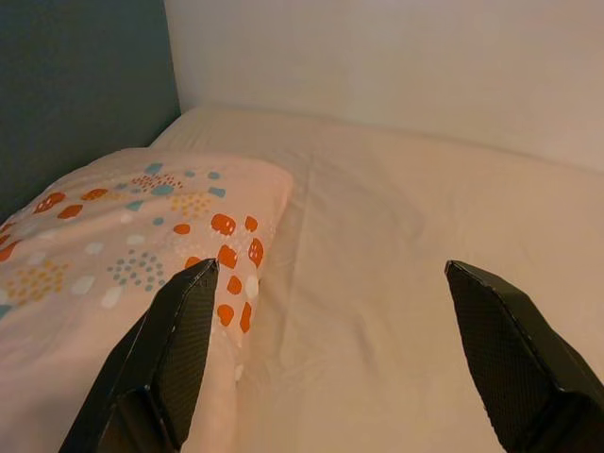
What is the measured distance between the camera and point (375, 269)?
0.608 m

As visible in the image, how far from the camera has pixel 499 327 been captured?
0.277 ft

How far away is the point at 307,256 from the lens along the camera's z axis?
0.626 metres

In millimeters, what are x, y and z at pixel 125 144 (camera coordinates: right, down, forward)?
(-358, -155, 773)

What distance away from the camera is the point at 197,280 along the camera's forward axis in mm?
96

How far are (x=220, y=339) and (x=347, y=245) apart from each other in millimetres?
302

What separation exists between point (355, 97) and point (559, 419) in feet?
2.919

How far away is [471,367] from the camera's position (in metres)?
0.099

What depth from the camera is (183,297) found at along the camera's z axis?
87 mm

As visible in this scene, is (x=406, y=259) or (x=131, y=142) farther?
(x=131, y=142)

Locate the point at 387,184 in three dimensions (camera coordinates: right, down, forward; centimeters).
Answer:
(17.2, -7.5, 78.3)

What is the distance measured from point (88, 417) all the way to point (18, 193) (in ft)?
1.966

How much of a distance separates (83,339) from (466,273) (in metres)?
0.363

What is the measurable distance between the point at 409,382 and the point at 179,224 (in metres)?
0.346

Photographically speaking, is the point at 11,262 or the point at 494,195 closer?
the point at 11,262

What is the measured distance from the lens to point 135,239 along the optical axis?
44.3 cm

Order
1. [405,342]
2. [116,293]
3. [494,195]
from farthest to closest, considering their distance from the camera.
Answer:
[494,195]
[405,342]
[116,293]

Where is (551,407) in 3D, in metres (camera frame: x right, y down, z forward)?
(0.044, 0.033, 0.068)

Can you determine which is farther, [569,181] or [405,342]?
[569,181]

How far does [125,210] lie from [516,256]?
627mm

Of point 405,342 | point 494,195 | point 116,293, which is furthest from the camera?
point 494,195

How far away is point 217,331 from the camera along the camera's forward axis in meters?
0.407

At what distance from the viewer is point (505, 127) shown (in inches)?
34.78
